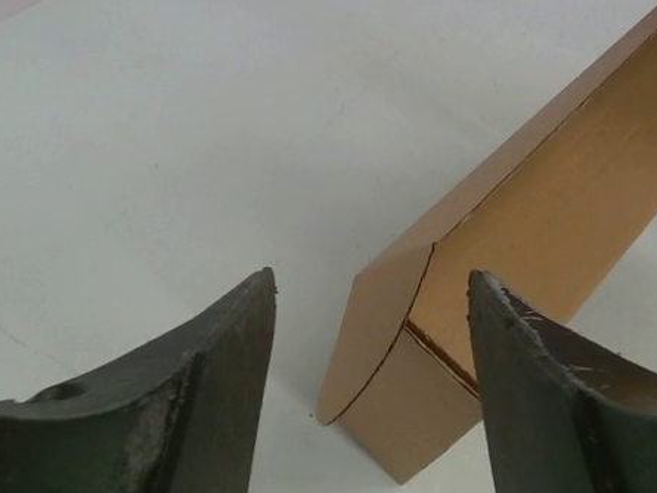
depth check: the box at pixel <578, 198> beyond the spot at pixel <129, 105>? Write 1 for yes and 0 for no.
0

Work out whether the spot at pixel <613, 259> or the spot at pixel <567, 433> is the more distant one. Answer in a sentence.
Of the spot at pixel <613, 259> and the spot at pixel <567, 433>, the camera is farther from the spot at pixel <613, 259>.

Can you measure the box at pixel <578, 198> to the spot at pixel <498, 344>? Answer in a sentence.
The box at pixel <578, 198> and the spot at pixel <498, 344> sit about 0.134 metres from each other.

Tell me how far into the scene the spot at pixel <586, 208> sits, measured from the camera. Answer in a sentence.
Seen from the camera, the spot at pixel <586, 208> lies at a depth of 0.225 metres.

